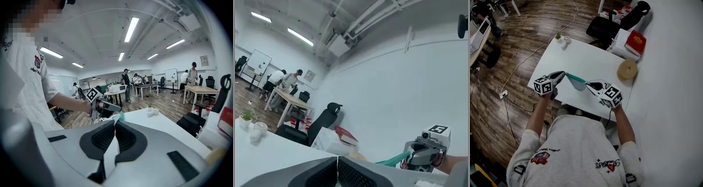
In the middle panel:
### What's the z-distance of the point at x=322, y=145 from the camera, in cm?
Maybe 64 centimetres.

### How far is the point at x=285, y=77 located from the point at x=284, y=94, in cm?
About 72 centimetres apart.

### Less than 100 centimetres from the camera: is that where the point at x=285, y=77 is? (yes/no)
no

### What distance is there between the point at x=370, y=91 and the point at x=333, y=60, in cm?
375 centimetres

